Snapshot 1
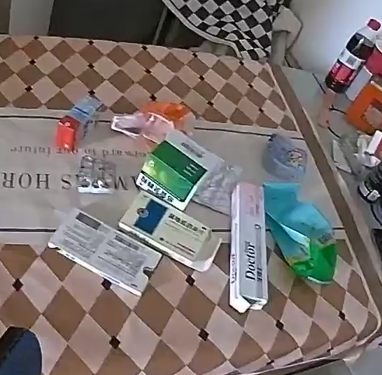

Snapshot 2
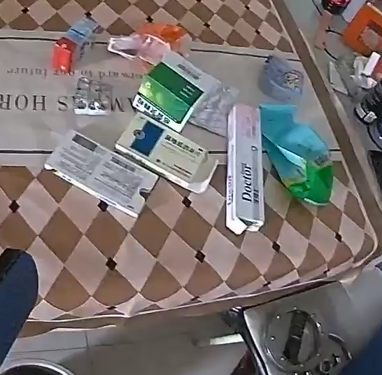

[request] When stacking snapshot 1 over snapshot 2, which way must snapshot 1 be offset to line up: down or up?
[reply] Up.
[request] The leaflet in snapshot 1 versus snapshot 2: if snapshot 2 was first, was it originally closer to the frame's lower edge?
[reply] No.
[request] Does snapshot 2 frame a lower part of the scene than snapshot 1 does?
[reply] Yes.
